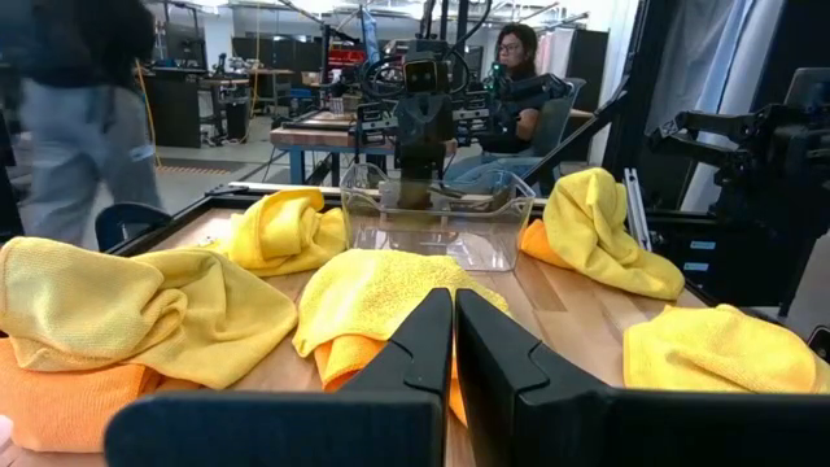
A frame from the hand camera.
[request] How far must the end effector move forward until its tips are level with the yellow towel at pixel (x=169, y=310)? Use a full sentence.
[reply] The approach-axis offset between the TCP and the yellow towel at pixel (x=169, y=310) is 0.195 meters.
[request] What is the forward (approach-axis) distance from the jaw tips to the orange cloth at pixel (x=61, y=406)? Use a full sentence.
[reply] The along-axis distance from the fingertips to the orange cloth at pixel (x=61, y=406) works out to 0.113 meters.
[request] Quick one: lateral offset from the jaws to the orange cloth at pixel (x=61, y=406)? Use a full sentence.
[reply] With respect to the gripper tips, the lateral displacement of the orange cloth at pixel (x=61, y=406) is 0.236 meters to the left.
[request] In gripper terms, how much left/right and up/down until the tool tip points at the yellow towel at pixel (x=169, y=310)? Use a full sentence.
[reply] Lining up the fingers on the yellow towel at pixel (x=169, y=310) means moving them 0.209 meters to the left and 0.113 meters down.
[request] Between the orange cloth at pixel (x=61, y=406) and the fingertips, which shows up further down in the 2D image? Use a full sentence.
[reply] In the 2D image, the orange cloth at pixel (x=61, y=406) appears further down.
